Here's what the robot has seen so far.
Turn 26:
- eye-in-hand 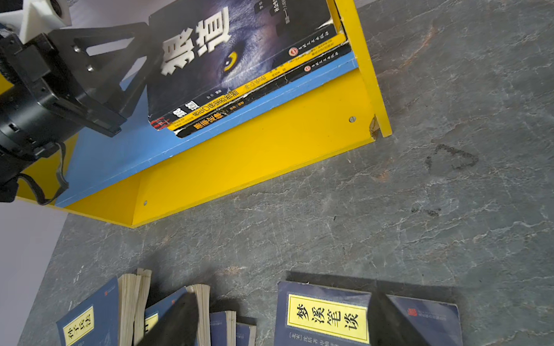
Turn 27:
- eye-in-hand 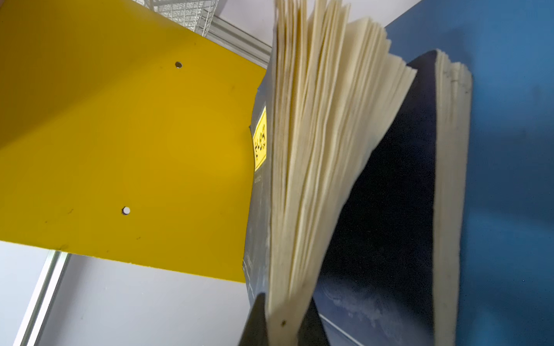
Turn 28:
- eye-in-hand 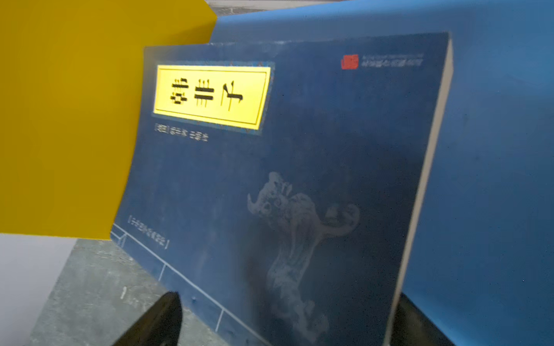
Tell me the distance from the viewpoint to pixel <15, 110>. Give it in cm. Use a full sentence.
The distance between the lens and pixel <15, 110> is 13.6 cm.

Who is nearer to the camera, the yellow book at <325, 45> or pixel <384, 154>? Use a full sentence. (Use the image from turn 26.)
Of the yellow book at <325, 45> and pixel <384, 154>, the one in front from the camera's view is the yellow book at <325, 45>.

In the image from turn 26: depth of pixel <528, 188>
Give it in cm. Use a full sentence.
The z-distance from the camera to pixel <528, 188> is 24.9 cm.

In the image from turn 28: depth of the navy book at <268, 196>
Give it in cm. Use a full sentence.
The range from the camera to the navy book at <268, 196> is 11.7 cm.

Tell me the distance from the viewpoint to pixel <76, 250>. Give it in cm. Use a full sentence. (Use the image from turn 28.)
Pixel <76, 250> has a depth from the camera of 47.8 cm.

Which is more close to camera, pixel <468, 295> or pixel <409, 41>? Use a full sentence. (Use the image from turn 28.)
For pixel <468, 295> versus pixel <409, 41>, closer to the camera is pixel <409, 41>.

